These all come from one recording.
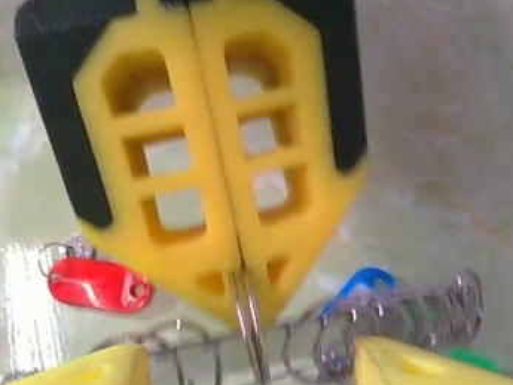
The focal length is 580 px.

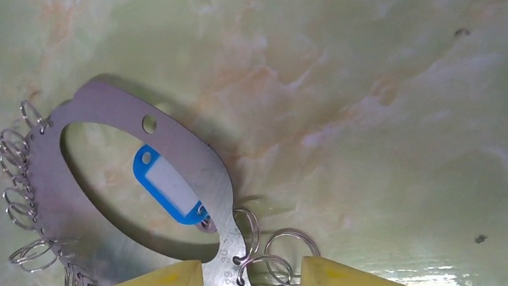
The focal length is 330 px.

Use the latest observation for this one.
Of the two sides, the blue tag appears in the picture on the left.
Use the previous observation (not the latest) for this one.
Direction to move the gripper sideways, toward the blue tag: right.
